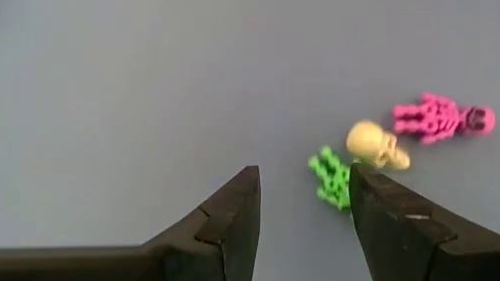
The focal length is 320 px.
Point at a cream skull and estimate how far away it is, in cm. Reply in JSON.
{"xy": [376, 145], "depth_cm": 12.1}
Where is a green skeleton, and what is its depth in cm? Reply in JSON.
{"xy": [331, 179], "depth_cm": 13.2}
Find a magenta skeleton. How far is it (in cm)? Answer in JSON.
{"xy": [441, 117], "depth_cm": 12.5}
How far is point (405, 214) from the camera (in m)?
0.069
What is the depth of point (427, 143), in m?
0.128
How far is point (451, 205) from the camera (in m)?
0.126
